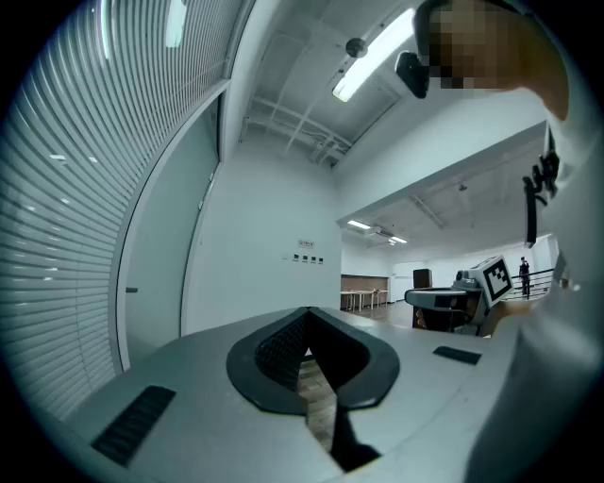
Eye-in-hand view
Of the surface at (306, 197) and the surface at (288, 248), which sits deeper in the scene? the surface at (306, 197)
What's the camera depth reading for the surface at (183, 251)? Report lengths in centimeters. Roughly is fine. approx. 106 cm
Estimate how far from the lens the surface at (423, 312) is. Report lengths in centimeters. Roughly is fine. approx. 21 cm
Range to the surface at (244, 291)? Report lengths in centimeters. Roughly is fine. approx. 154 cm
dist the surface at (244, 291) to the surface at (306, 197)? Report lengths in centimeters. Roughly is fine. approx. 163 cm
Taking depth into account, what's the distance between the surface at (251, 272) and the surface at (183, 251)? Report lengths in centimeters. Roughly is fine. approx. 78 cm
